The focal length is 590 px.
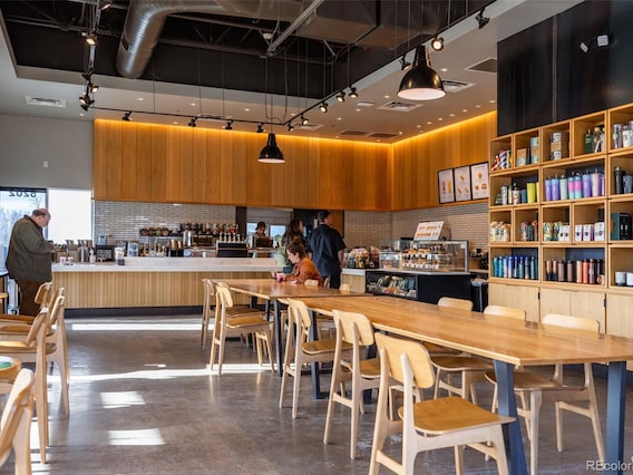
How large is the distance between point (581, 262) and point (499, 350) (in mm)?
4021

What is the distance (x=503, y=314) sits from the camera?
12.7ft

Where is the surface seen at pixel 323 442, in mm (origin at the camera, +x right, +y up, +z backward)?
(45, -1289, -3692)

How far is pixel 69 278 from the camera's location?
985 centimetres

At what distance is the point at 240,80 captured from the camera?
996cm

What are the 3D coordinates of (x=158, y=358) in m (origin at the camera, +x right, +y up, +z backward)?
(-1.74, -1.33, -6.40)

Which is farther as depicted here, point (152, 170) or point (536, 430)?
point (152, 170)

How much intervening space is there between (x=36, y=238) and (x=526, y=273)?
5.75 m

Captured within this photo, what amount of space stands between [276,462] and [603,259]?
4141 millimetres

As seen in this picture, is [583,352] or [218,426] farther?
[218,426]

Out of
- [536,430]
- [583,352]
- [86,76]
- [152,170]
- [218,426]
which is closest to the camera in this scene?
[583,352]

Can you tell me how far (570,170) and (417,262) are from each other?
9.30 feet

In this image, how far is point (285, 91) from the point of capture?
10.1 meters

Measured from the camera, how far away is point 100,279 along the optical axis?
395 inches

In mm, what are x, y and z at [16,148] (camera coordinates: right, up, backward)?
(-5647, 1665, -10871)

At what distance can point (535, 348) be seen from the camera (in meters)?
2.57

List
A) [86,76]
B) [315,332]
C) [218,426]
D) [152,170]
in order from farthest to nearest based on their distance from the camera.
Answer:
[152,170] > [86,76] > [315,332] > [218,426]

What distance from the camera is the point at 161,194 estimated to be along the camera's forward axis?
37.7 feet

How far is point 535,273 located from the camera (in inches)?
258

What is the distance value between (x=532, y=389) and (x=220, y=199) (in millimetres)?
9504

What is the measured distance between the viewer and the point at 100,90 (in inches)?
355

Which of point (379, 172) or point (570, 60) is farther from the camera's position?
point (379, 172)

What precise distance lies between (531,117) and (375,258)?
4.53 m
